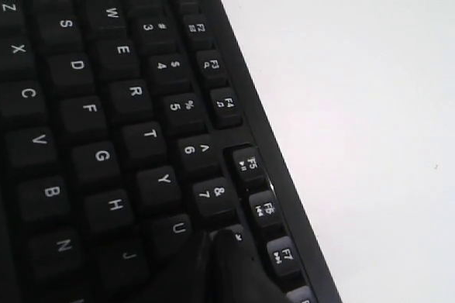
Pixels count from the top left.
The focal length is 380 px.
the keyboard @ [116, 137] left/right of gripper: Left
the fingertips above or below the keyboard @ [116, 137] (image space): Below
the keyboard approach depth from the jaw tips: 4 centimeters
